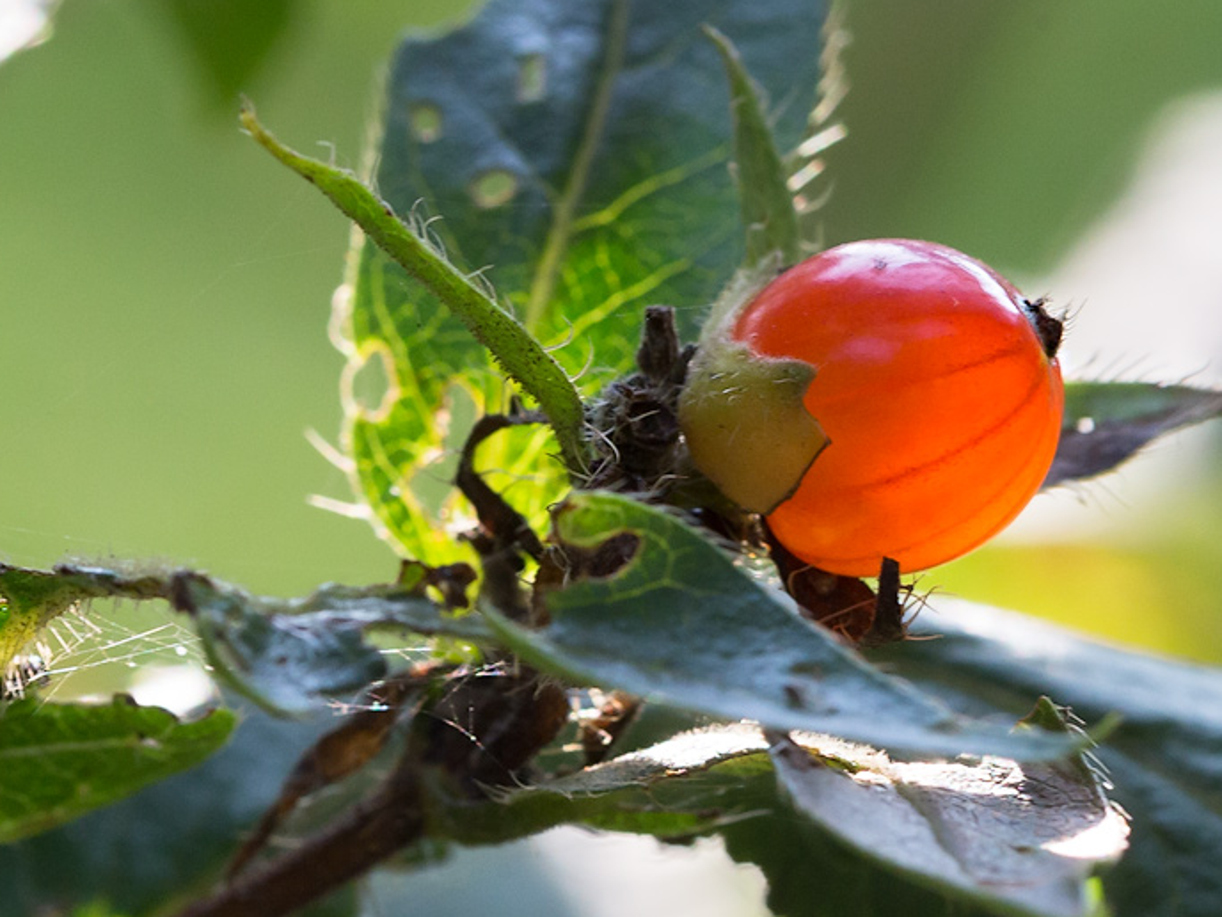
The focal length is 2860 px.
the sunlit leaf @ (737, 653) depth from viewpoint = 7.6 centimeters.
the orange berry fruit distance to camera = 8.5 centimeters.
